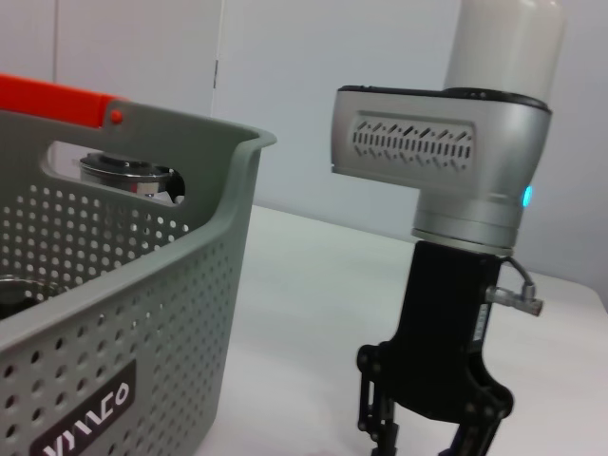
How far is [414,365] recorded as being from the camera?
0.307 meters

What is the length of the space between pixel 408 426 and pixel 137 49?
719 millimetres

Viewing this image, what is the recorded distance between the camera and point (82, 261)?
41.4 cm

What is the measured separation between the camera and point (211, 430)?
0.373m

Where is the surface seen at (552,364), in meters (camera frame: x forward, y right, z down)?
(0.542, 0.236, 0.123)

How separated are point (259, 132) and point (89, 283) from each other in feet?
0.566

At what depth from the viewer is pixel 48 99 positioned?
1.296ft

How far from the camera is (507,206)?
11.23 inches

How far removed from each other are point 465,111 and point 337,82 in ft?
1.935

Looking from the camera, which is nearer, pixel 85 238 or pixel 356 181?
pixel 85 238

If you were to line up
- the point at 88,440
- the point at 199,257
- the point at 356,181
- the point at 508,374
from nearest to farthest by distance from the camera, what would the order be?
the point at 88,440
the point at 199,257
the point at 508,374
the point at 356,181

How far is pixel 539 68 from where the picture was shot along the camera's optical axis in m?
0.287

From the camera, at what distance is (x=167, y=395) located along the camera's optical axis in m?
0.272

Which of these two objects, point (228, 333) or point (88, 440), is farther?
point (228, 333)

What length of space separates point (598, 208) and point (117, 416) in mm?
729

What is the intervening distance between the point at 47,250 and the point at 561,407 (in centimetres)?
41.6

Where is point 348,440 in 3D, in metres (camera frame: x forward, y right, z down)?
(0.388, 0.033, 0.139)

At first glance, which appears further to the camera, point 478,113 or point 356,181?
point 356,181

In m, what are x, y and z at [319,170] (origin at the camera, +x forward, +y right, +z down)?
(0.881, 0.033, -0.093)

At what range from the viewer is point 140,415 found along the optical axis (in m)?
0.248

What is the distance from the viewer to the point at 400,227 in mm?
862

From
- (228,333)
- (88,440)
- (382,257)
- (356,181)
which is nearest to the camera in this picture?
(88,440)

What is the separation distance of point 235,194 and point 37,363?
0.130 meters
